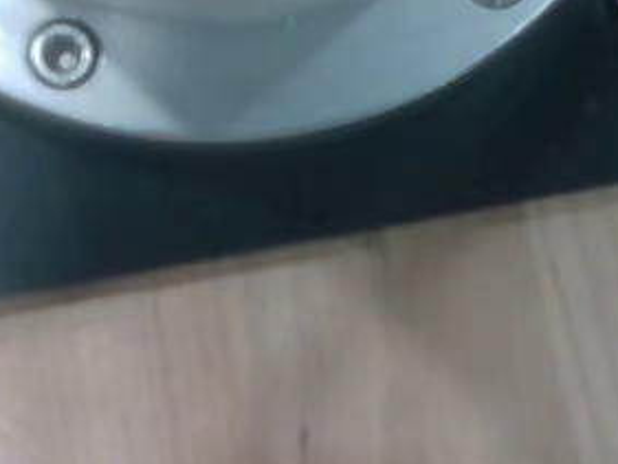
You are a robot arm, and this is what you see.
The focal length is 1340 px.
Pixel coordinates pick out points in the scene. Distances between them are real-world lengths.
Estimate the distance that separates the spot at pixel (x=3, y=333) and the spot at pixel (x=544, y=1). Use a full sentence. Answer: The spot at pixel (x=3, y=333) and the spot at pixel (x=544, y=1) are 8.0 cm apart.
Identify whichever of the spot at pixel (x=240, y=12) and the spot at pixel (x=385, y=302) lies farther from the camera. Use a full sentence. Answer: As for the spot at pixel (x=240, y=12) and the spot at pixel (x=385, y=302), the farther away is the spot at pixel (x=385, y=302).
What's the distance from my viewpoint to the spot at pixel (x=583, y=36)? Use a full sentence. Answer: The distance from the camera to the spot at pixel (x=583, y=36) is 16.5 cm.
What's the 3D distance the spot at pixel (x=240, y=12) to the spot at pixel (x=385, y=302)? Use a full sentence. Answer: The distance separating the spot at pixel (x=240, y=12) and the spot at pixel (x=385, y=302) is roughly 5.9 cm.
